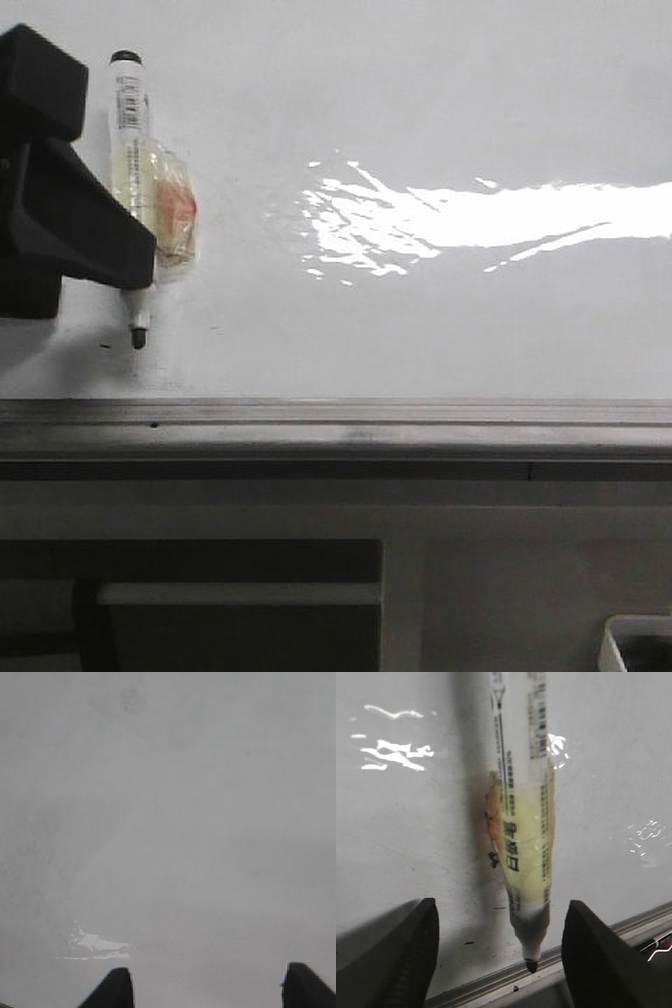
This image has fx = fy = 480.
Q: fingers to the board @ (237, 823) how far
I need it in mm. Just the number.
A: 200
